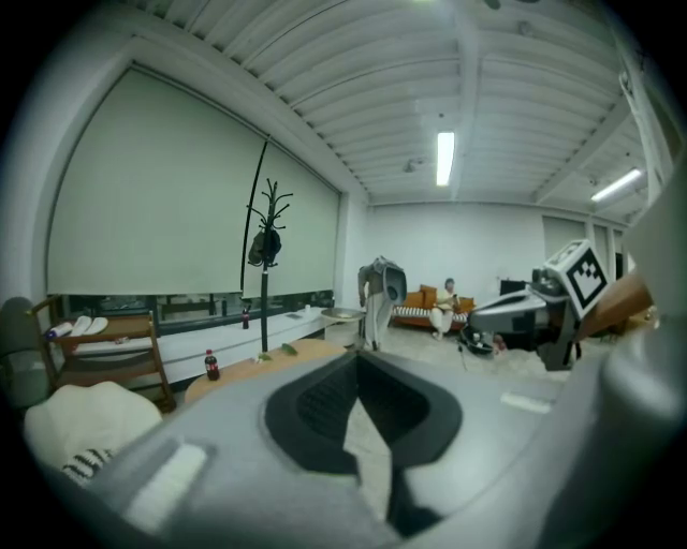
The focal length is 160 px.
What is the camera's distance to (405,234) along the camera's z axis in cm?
343.7

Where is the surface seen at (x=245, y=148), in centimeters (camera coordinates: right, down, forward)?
(-112.3, -129.3, 127.3)

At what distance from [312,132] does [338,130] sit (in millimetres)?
345

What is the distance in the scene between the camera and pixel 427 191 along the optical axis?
3.099m

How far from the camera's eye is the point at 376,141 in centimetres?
190.4

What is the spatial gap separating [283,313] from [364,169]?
2.747m

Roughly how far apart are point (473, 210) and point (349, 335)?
3.422 m

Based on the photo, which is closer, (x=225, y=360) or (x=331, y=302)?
(x=225, y=360)

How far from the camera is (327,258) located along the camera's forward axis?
2798 millimetres

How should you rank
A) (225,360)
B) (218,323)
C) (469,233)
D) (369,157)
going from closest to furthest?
1. (225,360)
2. (218,323)
3. (369,157)
4. (469,233)

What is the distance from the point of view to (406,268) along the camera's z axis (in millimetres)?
3409

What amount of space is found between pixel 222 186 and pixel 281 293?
53.32 inches

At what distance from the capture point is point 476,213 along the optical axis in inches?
110.06

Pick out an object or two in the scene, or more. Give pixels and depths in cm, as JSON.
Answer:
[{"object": "table", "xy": [232, 377], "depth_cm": 62.0}]

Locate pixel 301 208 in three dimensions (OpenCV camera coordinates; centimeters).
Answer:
(-71.5, -87.9, 212.5)

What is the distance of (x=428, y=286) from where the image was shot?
3.195 metres

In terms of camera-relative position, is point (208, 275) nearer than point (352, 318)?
Yes

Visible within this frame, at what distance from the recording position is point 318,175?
235.6 cm
